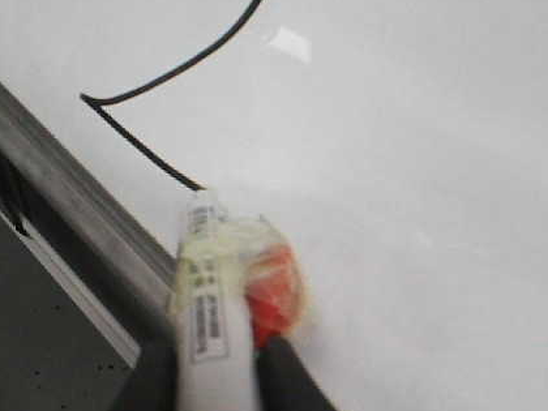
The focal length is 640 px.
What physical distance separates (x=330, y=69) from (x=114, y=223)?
94 millimetres

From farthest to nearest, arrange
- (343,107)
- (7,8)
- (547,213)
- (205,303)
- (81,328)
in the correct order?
(81,328)
(7,8)
(343,107)
(547,213)
(205,303)

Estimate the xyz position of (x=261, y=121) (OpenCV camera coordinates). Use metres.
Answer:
(-0.004, -0.025, 0.195)

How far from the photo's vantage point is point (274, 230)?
163 mm

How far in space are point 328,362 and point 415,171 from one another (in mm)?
61

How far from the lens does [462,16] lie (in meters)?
0.165

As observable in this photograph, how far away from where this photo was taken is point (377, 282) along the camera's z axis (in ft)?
0.588

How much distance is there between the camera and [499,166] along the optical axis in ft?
0.533

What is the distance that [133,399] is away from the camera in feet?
0.296

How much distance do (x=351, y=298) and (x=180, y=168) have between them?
0.232 ft

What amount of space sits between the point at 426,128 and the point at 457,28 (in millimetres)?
26

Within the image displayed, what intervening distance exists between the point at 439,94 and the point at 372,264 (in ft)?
0.159

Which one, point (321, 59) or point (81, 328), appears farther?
point (81, 328)

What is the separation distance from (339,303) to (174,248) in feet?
0.201

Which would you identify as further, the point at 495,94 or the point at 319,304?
the point at 319,304

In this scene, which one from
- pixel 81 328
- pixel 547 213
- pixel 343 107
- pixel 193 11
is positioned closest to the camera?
pixel 547 213

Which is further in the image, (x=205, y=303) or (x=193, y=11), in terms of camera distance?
(x=193, y=11)

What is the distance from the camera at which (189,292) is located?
12.5cm

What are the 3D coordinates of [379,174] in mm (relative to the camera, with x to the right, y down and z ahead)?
(28, -8, 178)

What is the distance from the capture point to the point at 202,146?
0.675ft

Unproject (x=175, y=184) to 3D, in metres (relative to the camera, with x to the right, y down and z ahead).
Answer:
(-0.033, -0.007, 0.212)

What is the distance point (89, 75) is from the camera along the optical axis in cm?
22.8

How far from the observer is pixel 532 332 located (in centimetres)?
16.1
